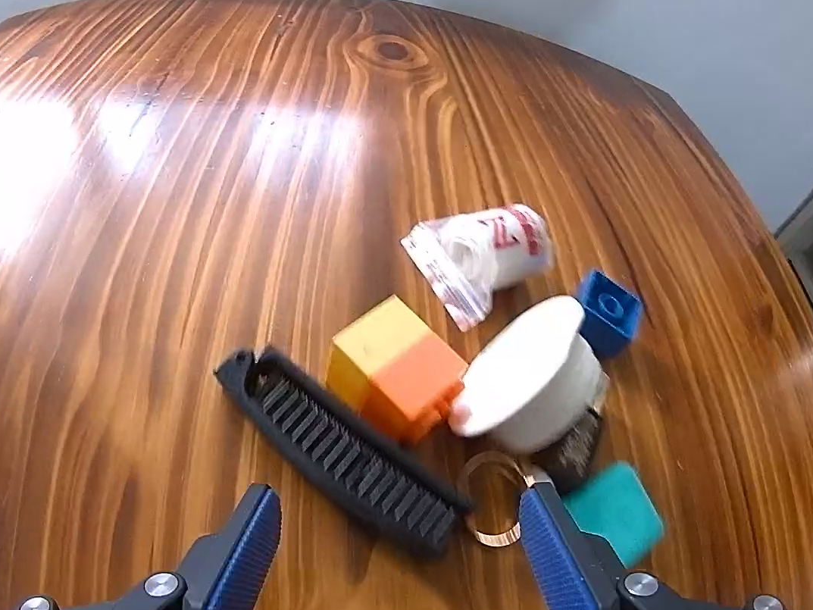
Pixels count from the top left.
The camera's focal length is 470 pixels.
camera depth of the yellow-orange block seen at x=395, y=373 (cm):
16
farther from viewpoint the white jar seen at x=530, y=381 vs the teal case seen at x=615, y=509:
teal case
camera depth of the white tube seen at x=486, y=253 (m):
0.19
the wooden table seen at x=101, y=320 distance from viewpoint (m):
0.17
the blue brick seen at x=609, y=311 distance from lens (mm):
219
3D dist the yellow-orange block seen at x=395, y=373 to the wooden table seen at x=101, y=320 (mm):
131
